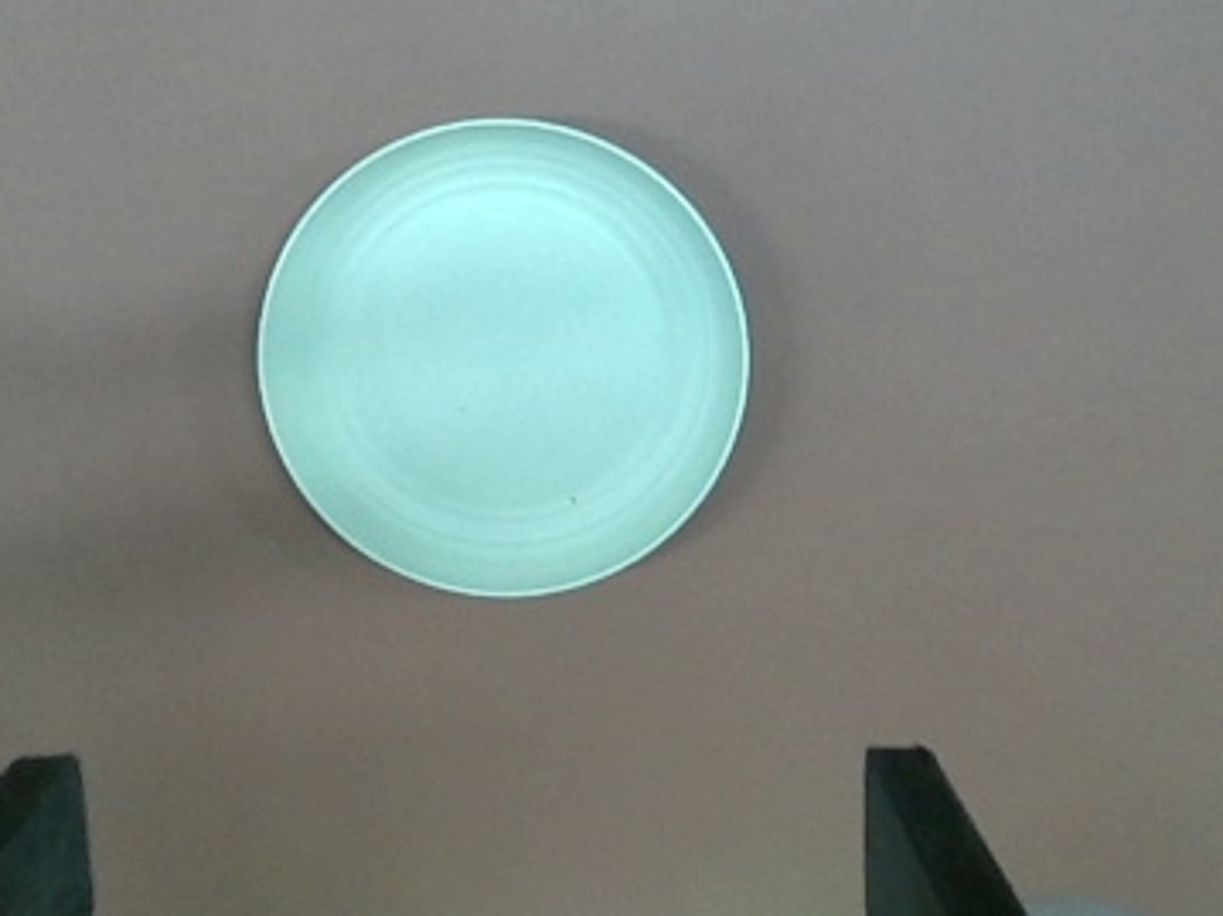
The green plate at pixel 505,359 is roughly 9 in across.
